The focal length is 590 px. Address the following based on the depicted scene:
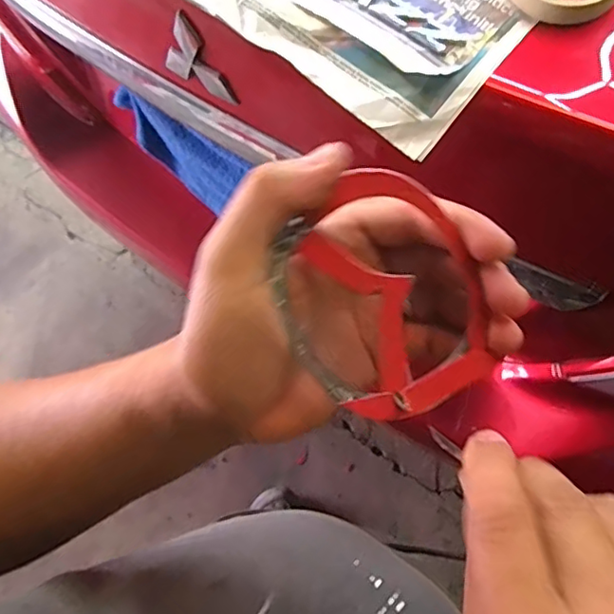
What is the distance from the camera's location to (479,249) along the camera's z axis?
0.763ft

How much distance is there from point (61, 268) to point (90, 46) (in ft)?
3.520

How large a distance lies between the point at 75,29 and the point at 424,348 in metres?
0.829

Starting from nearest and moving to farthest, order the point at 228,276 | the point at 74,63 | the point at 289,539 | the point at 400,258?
the point at 228,276 < the point at 400,258 < the point at 289,539 < the point at 74,63

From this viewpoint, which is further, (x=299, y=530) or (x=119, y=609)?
(x=299, y=530)

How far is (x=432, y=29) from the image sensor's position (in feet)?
1.300

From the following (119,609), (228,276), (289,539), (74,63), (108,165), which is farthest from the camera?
(108,165)

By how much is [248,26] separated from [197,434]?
0.310m

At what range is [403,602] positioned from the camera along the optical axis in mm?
355

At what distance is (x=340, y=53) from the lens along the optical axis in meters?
0.413

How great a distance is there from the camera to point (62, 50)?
93.5 centimetres

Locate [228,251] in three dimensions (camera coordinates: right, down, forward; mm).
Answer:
(-28, -21, 223)

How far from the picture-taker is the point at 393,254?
0.266 metres

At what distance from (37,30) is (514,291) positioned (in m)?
0.915

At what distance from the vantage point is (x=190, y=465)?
0.305m

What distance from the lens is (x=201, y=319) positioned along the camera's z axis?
231 mm

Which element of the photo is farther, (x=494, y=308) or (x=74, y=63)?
(x=74, y=63)

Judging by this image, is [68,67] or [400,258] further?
[68,67]

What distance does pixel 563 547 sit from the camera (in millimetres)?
185

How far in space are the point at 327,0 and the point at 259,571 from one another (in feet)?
1.260

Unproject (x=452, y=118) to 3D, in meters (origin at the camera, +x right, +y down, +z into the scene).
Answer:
(0.101, -0.131, 0.388)

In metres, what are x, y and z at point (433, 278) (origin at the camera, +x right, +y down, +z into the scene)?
(0.060, -0.014, 0.269)

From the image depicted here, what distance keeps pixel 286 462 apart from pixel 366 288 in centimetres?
123.0
